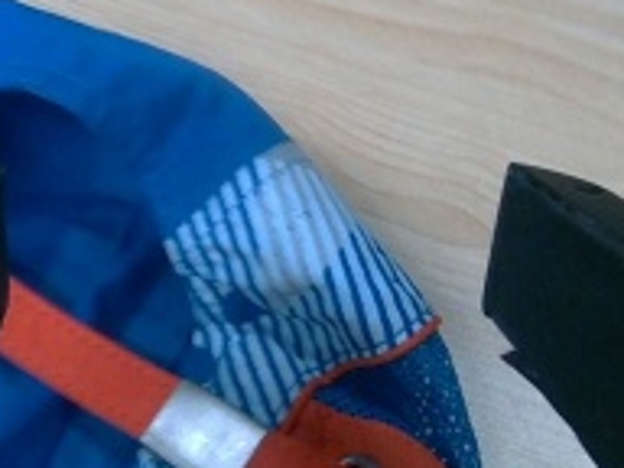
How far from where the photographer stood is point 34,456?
0.469 feet

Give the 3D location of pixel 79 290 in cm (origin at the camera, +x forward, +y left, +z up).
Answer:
(15.9, 5.4, -1.4)

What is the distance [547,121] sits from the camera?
20.3cm

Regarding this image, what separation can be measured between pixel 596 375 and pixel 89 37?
0.11 m

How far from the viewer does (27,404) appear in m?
0.14

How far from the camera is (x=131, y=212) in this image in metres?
0.16

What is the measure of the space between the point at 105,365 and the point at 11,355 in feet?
0.07

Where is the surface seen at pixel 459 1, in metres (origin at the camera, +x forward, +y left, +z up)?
(0.220, -0.044, 0.070)

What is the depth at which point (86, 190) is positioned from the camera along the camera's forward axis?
16.7 cm

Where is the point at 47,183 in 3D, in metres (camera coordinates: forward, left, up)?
(0.166, 0.065, 0.012)

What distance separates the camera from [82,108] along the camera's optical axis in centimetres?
13.3

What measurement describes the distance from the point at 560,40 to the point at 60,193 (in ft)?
0.49

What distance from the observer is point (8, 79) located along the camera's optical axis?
0.13 metres

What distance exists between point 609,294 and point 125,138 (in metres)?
0.09

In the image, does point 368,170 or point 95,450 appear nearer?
point 95,450

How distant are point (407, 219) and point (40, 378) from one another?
0.10 m

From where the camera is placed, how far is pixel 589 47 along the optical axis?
215mm

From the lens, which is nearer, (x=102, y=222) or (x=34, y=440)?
(x=34, y=440)

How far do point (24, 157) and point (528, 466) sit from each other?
0.431 feet

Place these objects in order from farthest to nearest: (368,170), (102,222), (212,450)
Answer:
(368,170)
(102,222)
(212,450)

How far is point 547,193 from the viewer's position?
0.313 ft

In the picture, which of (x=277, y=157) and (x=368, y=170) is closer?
(x=277, y=157)

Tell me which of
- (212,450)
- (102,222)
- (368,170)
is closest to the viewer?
(212,450)
